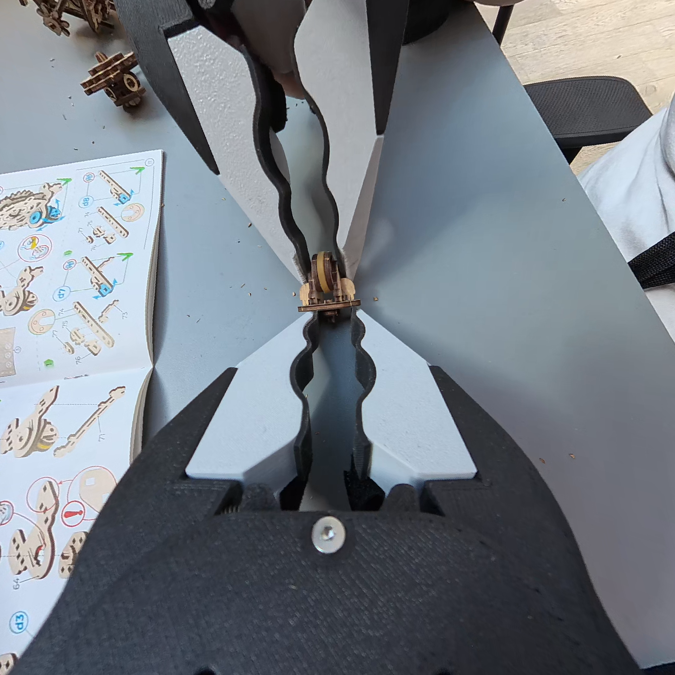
Is pixel [492, 151] set back farther from the camera than pixel [515, 326]? Format: JSON
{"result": true}
pixel [531, 539] vs pixel [532, 39], which is further away
Format: JSON
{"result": "pixel [532, 39]"}
Pixel [483, 11]: how much farther than pixel [336, 323] in centimetres? Format: JSON
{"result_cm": 113.5}
Estimate the camera's range to pixel [293, 280]. Measure in centimetres. Format: JSON
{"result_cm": 16.4}
Please determine how far apart pixel [293, 280] and pixel [336, 323] are. Measure in centimetres. Format: JSON
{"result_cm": 3.7}
Distance, pixel [532, 39] to pixel [531, 539] in centimetres? Format: JSON
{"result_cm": 196.7}
